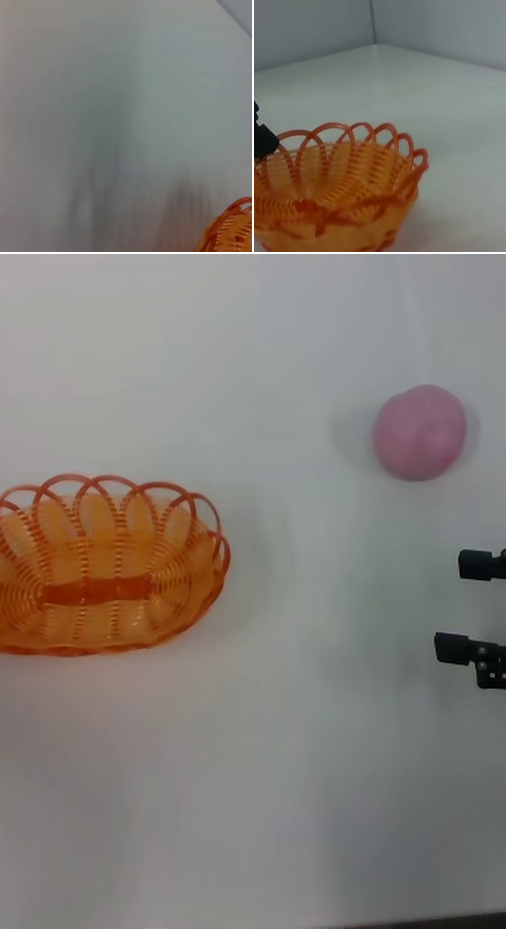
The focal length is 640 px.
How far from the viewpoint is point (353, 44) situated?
3.273 feet

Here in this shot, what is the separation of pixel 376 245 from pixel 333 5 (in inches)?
25.79

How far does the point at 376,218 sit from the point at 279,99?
1.436 ft

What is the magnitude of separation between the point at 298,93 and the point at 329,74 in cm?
8.3

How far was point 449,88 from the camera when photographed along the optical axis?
725 mm

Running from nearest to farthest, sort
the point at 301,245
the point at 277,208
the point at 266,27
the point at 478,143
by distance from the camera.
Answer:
the point at 301,245 → the point at 277,208 → the point at 478,143 → the point at 266,27

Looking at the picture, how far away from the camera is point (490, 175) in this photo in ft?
1.613

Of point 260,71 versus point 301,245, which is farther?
point 260,71

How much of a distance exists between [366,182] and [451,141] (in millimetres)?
154

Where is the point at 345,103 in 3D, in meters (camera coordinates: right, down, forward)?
(-0.039, -0.025, 0.712)

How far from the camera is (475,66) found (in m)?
0.799

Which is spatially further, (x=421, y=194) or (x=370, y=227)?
(x=421, y=194)

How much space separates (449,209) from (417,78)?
1.159 feet

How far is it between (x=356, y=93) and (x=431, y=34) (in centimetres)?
18.9

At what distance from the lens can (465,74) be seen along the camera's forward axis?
771 mm

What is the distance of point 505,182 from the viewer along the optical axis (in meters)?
0.479

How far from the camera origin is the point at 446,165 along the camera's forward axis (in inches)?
20.47

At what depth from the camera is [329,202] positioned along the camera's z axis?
435 millimetres

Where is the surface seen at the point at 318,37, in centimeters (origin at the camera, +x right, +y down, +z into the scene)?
(-9.3, -13.5, 96.3)

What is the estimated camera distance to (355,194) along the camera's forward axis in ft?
1.419

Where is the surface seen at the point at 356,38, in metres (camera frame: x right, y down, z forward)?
(-0.036, -0.138, 0.999)

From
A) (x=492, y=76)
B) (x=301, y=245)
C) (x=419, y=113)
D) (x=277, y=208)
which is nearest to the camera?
(x=301, y=245)

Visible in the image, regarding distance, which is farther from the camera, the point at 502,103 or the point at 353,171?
the point at 502,103
